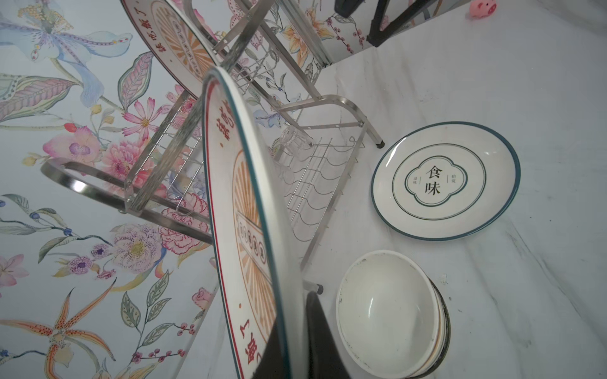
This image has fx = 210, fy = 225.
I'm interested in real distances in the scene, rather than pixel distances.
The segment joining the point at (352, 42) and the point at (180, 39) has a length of 664mm.
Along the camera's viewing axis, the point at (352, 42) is 787mm out.
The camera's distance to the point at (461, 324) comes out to 258mm.
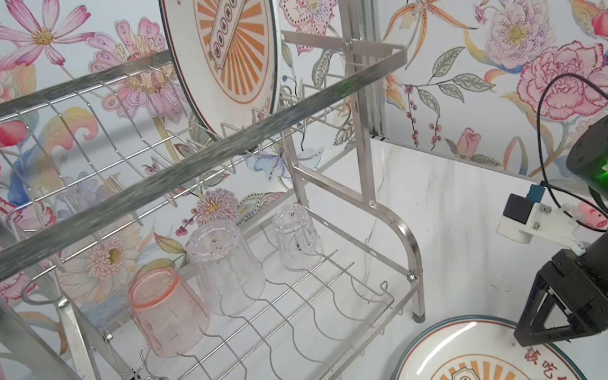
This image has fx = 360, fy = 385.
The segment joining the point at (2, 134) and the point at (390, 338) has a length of 535mm.
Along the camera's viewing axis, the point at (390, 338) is 447mm out.
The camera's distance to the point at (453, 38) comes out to 703mm.
